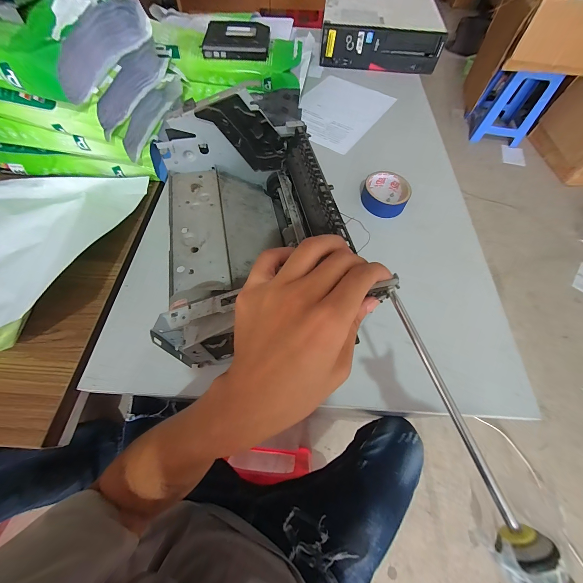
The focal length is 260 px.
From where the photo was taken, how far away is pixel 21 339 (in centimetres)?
34.9

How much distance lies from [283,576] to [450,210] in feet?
2.125

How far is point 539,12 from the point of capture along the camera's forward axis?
1.487 metres

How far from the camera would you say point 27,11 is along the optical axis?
1.105ft

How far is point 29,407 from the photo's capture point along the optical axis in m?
0.315

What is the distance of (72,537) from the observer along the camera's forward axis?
199 millimetres

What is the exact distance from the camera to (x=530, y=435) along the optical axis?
102.9cm

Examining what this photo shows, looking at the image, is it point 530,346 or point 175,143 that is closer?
point 175,143

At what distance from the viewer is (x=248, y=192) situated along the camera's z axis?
42.9cm

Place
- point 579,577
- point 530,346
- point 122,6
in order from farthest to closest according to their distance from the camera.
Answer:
point 530,346 → point 579,577 → point 122,6

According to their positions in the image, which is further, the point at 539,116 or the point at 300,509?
the point at 539,116

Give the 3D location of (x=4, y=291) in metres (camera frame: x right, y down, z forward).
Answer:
(-0.442, 0.000, 0.394)

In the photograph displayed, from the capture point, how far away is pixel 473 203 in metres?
1.658

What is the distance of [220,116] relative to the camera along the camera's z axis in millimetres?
343

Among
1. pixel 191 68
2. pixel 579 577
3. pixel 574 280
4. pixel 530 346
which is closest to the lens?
pixel 191 68

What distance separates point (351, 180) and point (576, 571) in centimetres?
147.1

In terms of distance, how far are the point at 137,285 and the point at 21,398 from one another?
19.1 cm

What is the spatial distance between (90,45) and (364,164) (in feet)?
1.628

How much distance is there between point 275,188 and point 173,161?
163 millimetres

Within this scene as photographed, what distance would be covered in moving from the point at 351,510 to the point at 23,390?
524 mm

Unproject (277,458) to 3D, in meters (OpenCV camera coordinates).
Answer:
(-0.053, 0.625, 0.953)

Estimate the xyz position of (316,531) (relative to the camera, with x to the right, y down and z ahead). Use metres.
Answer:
(0.041, 0.392, 0.418)

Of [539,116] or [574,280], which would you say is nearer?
[574,280]
